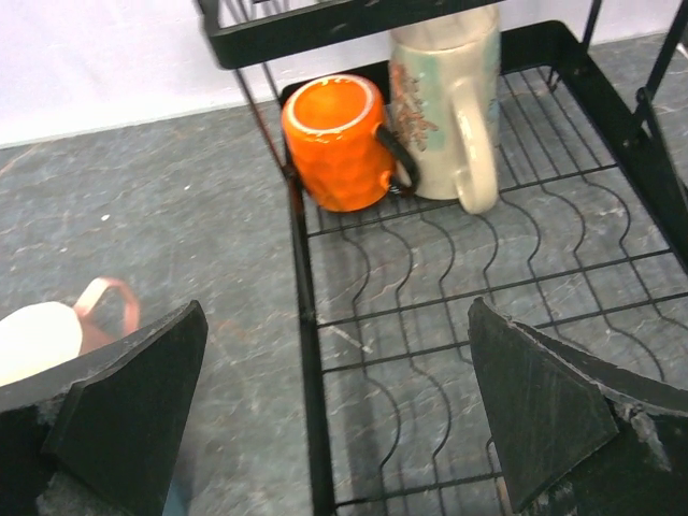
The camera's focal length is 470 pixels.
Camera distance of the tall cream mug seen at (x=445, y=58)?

300 mm

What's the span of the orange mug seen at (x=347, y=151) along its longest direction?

113 mm

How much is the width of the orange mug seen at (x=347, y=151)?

81 mm

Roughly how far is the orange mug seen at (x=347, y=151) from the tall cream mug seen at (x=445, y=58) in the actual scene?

100 mm

